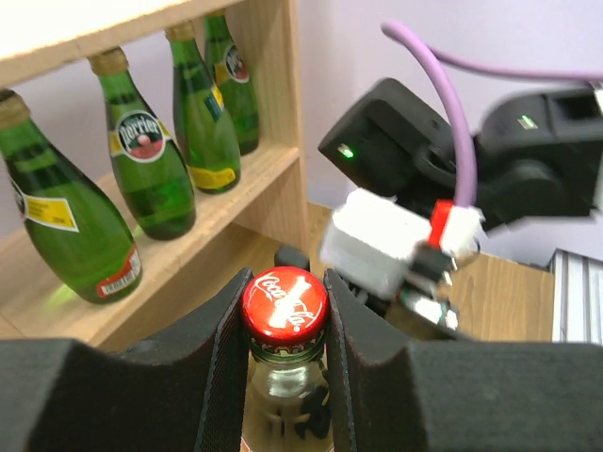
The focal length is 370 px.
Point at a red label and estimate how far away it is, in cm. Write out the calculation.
Location: (116, 282)
Endpoints: (102, 296), (138, 258)
Apparent size = √((138 - 102)² + (296 - 258)²) = 52 px
True size ≈ 4.5 cm
Depth = focal length · true size / apparent size = 370 · 4.5 / 52 = 32.0 cm
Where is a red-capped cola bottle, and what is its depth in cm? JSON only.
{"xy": [285, 300], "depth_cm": 11.0}
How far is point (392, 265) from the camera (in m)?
0.162
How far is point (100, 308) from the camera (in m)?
0.337
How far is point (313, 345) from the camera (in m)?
0.109
